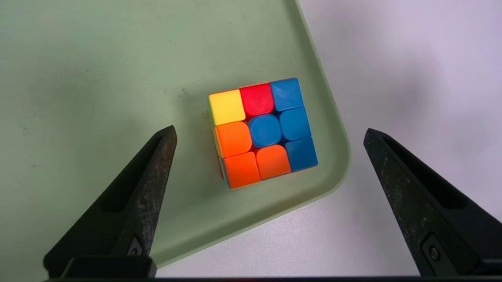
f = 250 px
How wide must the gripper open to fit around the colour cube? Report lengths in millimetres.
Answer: 57 mm
